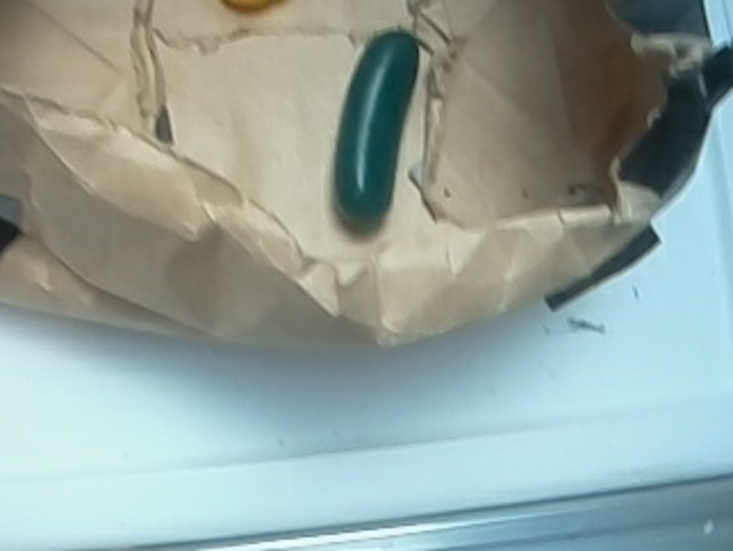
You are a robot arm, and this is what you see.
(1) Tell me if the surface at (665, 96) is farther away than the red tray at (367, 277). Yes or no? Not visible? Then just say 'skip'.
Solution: skip
(2) Tell me the distance between the camera and the white table at (203, 442). (Unit: mm) Roughly is fine. Leave out the unit. Not visible? Then just say 'skip'.
Solution: 275
(3) Okay, the surface at (23, 310) versus the surface at (567, 247): which one's closer to the camera?
Solution: surface at (567, 247)
